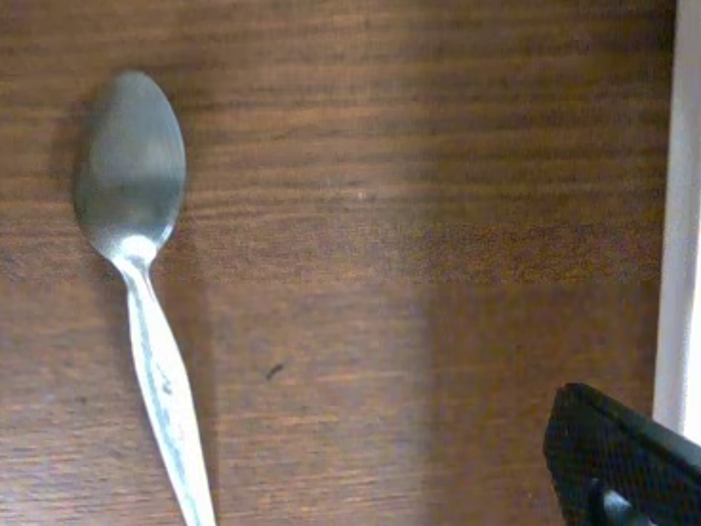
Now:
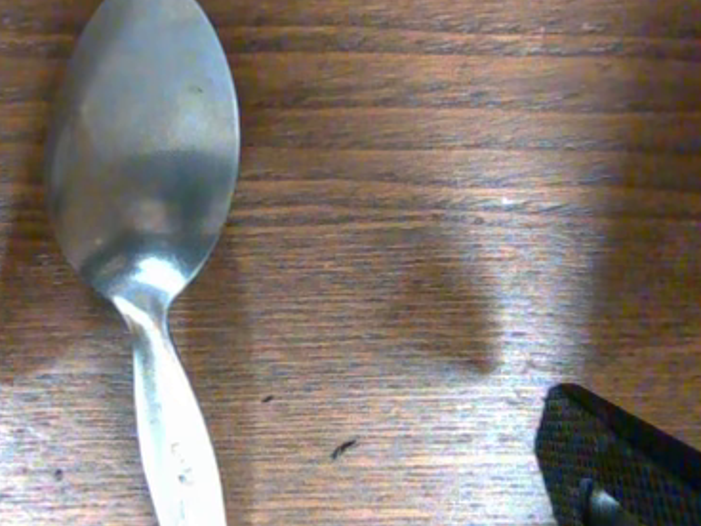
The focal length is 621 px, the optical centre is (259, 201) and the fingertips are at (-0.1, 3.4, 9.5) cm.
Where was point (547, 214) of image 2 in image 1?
[389, 203]
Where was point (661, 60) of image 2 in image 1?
[443, 102]
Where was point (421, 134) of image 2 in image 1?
[306, 156]
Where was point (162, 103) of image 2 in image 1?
[143, 146]
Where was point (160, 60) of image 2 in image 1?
[140, 120]
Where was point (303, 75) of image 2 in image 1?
[229, 124]
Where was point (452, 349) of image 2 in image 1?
[339, 297]
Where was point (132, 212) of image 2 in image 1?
[126, 210]
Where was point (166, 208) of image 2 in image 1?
[146, 207]
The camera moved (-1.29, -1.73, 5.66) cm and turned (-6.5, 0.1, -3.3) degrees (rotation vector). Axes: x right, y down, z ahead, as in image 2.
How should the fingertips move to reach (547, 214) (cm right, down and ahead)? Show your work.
In image 1: (389, 203)
Lens distortion: small
Without the rotation = (389, 203) rotated by (6.5, -0.1, 3.3) degrees = (390, 140)
Parallax in x = 390 - 547 = -157 px
Pixels from centre = 390 - 259 = 131 px
Depth = (focal length * move right - pixels from centre * move ahead) / parallax = (621 * (-1.29) - 131 * 5.66) / (-157) = (-801.09 - 741.46) / (-157) = -1542.55 / (-157) = 9.8 cm
Right of the camera = (x - centre x) * depth / focal length = (547 - 259) * 9.8 / 621 = 4.5 cm
Down from the camera = (y - centre y) * depth / focal length = (214 - 201) * 9.8 / 621 = 0.2 cm
Offset = (right, down, depth) - fingertips = (4.5, 0.2, 9.8) - (-0.1, 3.4, 9.5) = (4.6, -3.2, 0.3) cm
Would the fingertips close on that exact spot? no
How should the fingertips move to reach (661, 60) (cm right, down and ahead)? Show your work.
In image 1: (443, 102)
Lens distortion: small
Without the rotation = (443, 102) rotated by (6.5, -0.1, 3.3) degrees = (454, 39)
Parallax in x = 454 - 661 = -207 px
Pixels from centre = 454 - 259 = 195 px
Depth = (focal length * move right - pixels from centre * move ahead) / parallax = (621 * (-1.29) - 195 * 5.66) / (-207) = (-801.09 - 1103.7) / (-207) = -1904.79 / (-207) = 9.2 cm
Right of the camera = (x - centre x) * depth / focal length = (661 - 259) * 9.2 / 621 = 6.0 cm
Down from the camera = (y - centre y) * depth / focal length = (60 - 201) * 9.2 / 621 = -2.1 cm
Offset = (right, down, depth) - fingertips = (6.0, -2.1, 9.2) - (-0.1, 3.4, 9.5) = (6.1, -5.5, -0.3) cm
Would the fingertips close on that exact spot? no
